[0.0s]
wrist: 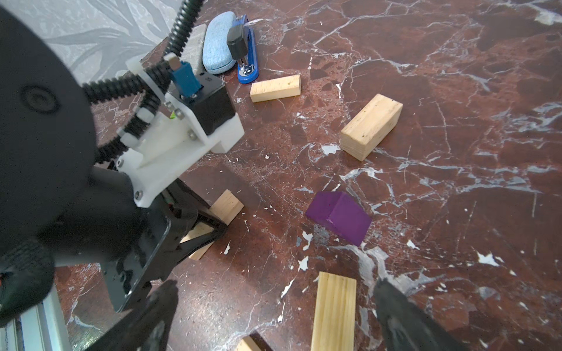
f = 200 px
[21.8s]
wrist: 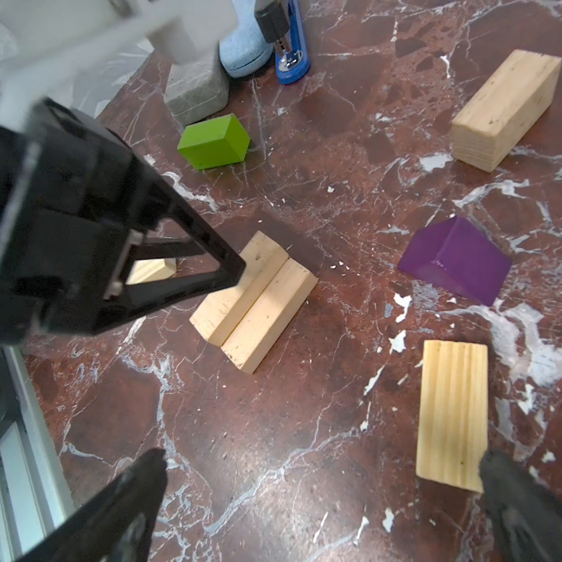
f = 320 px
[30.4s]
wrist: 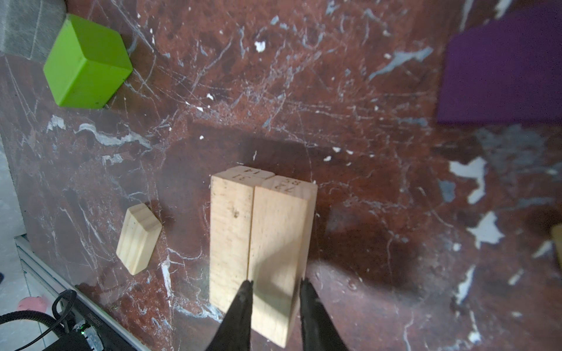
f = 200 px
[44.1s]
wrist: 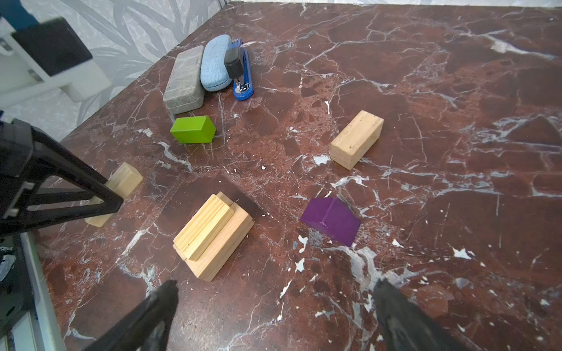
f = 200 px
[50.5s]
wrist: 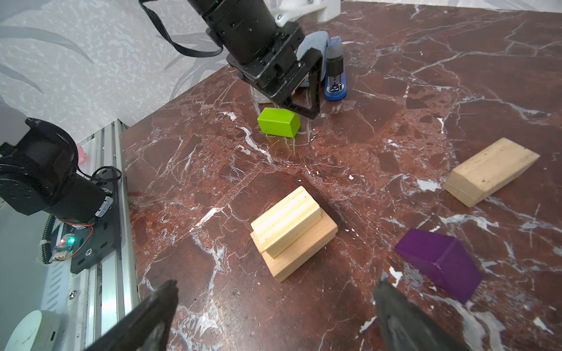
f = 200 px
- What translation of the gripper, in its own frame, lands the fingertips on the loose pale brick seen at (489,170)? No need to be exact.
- right: 0.20 m, then up: 0.01 m, then forward: 0.10 m
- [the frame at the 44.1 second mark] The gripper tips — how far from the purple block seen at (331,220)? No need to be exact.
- about 0.11 m
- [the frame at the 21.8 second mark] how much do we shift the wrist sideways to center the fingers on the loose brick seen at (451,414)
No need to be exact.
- right: 0.06 m
